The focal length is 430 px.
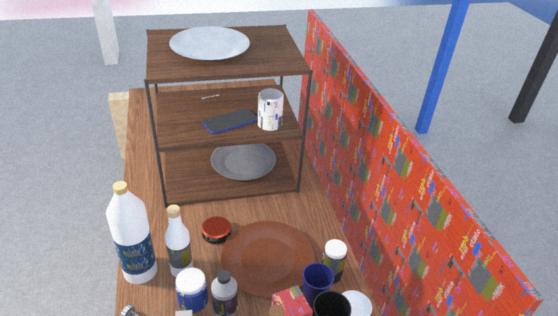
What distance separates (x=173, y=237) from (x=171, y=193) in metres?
0.344

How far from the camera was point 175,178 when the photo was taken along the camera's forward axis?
4.717 feet

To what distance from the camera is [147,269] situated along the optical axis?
111.5cm

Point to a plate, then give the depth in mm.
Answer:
[243,160], 1522 mm

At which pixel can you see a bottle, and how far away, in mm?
(224,294), 1006 mm

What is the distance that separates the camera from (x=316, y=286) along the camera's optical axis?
3.709 ft

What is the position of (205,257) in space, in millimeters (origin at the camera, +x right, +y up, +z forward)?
(-206, -280, 1209)

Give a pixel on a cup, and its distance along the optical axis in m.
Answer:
(316, 280), 1.119 m

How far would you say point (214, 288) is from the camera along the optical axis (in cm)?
101.3

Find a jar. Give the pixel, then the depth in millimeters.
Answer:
[191, 289], 1019 millimeters

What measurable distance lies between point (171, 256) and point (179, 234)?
0.269 ft

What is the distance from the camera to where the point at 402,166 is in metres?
1.203

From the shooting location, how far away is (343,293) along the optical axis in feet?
3.658

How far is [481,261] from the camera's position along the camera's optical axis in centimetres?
91.1

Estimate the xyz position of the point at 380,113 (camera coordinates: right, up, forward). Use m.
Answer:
(0.307, 0.134, 1.299)

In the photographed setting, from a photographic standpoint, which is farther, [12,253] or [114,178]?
[114,178]

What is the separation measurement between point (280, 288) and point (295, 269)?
7.8cm

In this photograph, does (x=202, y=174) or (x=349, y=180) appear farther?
(x=349, y=180)

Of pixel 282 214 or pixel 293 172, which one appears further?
pixel 293 172

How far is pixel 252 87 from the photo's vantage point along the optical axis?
1.502m

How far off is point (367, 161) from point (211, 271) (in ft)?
2.030
